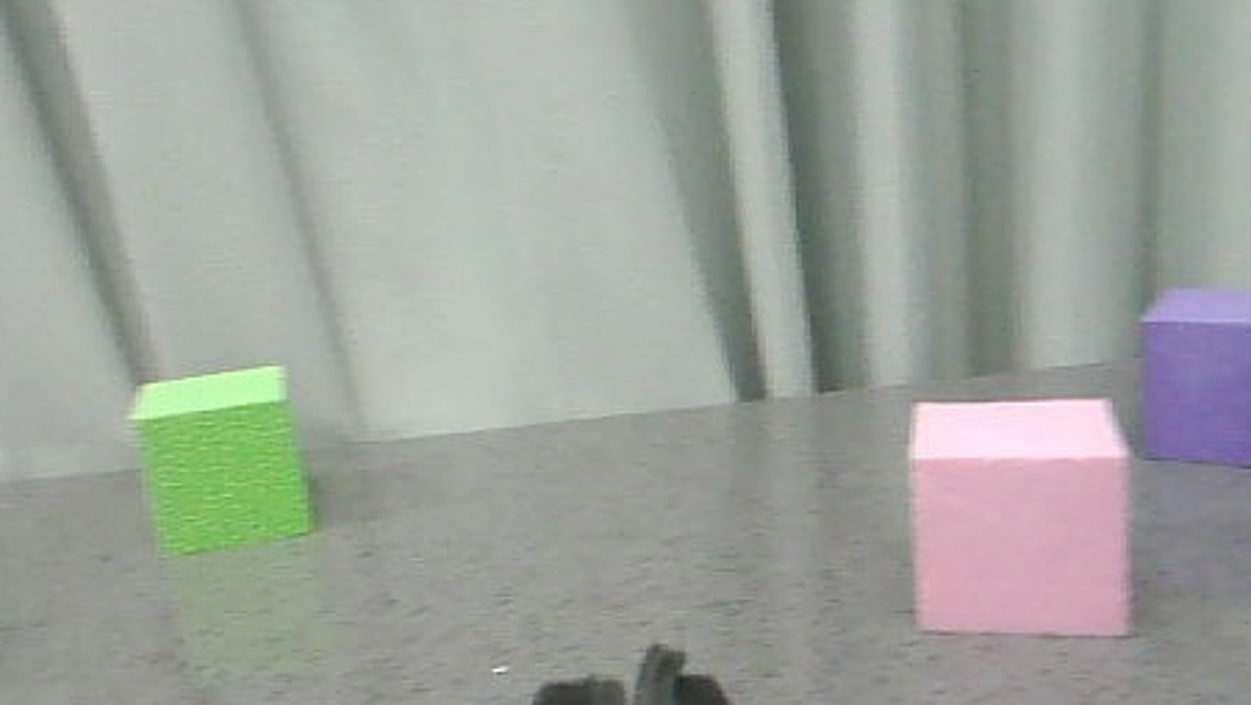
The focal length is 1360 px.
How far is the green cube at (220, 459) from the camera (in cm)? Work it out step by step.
Real span ≈ 7.5 cm
Endpoints: (203, 375), (237, 543)
Span in the image = √((237 - 203)² + (543 - 375)²) = 171 px
Distance = focal length · real span / span in the image = 1360 · 7.5 / 171 = 59.6 cm
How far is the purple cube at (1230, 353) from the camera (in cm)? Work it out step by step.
Real span ≈ 7.1 cm
Endpoints: (1230, 292), (1230, 464)
Span in the image = 464 - 292 = 172 px
Distance = focal length · real span / span in the image = 1360 · 7.1 / 172 = 56.1 cm
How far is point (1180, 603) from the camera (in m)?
0.439
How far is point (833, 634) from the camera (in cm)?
44.2
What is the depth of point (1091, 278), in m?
0.717
